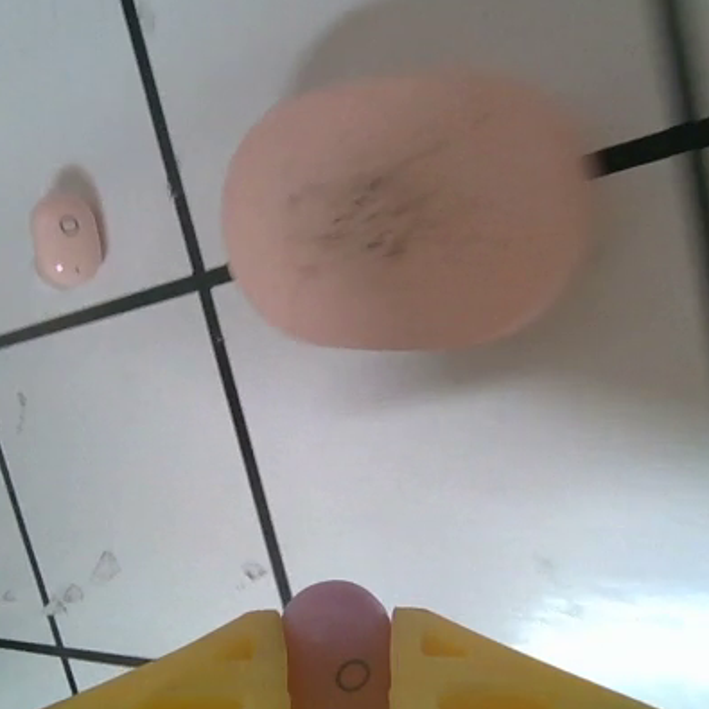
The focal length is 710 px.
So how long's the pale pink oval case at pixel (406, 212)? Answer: Estimated 5.8cm.
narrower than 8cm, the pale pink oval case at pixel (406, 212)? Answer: yes
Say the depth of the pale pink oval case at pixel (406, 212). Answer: I'd estimate 10.1cm.
